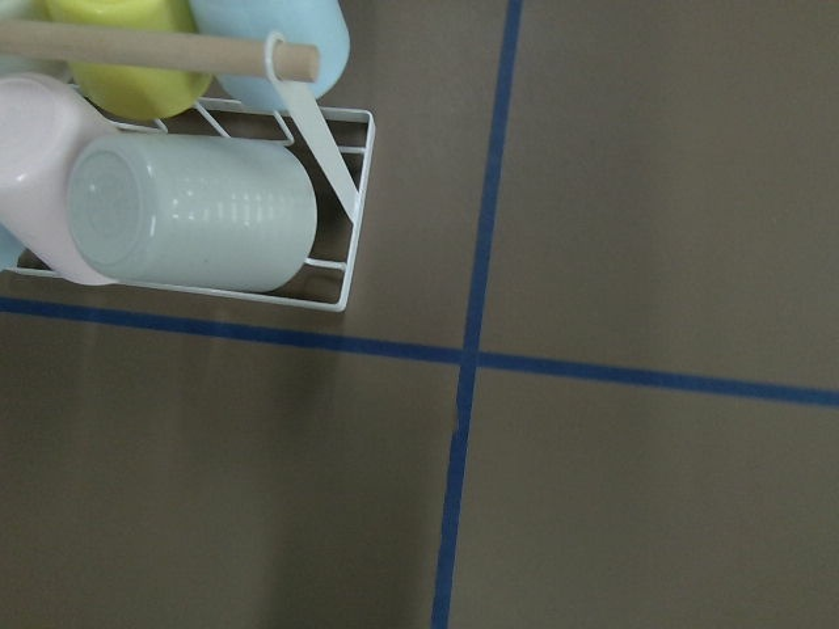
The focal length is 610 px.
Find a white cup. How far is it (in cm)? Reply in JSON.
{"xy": [47, 123], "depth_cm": 23.8}
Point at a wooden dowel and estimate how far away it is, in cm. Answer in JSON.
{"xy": [24, 38], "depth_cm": 23.0}
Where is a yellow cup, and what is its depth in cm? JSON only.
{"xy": [133, 92], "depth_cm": 28.0}
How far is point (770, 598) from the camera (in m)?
0.341
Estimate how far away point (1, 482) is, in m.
0.376
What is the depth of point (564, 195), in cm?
38.7
